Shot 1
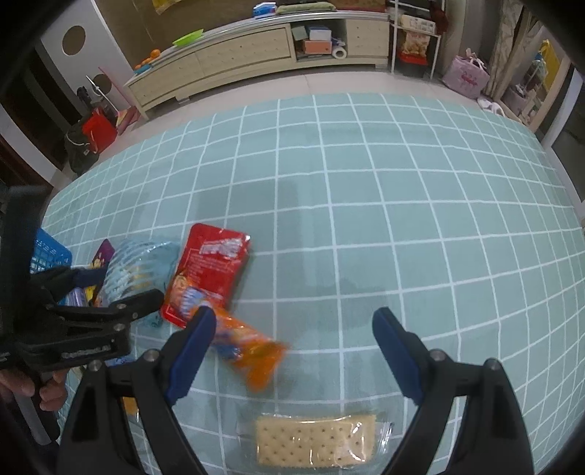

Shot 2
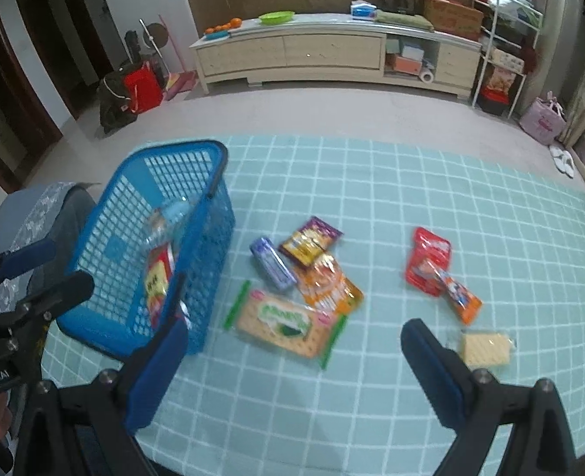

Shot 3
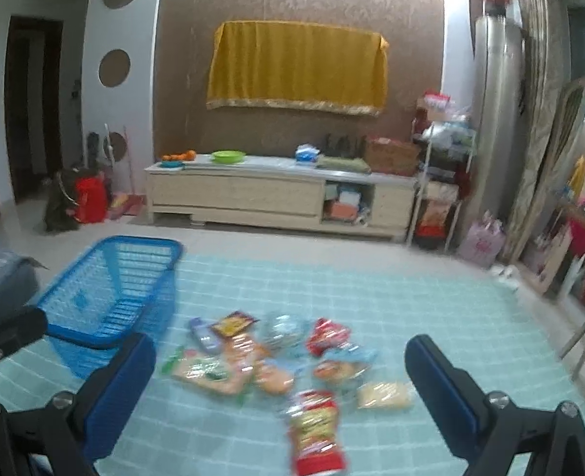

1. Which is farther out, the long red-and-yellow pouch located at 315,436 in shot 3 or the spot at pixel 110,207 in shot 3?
The spot at pixel 110,207 in shot 3.
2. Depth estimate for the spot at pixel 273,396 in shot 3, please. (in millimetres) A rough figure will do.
About 369 mm.
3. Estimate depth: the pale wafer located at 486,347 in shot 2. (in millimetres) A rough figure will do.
About 231 mm.
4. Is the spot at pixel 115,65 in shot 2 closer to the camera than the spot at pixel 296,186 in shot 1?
No.
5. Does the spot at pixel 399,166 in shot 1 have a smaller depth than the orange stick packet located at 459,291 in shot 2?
Yes.
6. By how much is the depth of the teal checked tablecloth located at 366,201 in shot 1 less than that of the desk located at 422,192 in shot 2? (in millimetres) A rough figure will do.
202 mm.
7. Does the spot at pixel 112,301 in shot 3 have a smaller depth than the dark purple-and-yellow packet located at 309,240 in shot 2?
No.
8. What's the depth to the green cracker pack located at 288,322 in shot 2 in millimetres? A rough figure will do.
About 284 mm.
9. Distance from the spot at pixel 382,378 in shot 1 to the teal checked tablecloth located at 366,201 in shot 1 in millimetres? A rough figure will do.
About 133 mm.
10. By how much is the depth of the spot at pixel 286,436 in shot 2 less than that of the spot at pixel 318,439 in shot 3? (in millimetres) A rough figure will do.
62 mm.
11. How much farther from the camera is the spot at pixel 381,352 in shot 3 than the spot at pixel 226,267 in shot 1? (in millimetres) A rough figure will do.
300 mm.
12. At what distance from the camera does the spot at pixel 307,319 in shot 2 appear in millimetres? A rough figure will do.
About 284 mm.
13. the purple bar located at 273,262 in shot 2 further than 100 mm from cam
Yes.
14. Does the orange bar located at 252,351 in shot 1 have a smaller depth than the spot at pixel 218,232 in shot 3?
Yes.
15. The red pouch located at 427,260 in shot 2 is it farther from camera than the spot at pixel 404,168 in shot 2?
No.
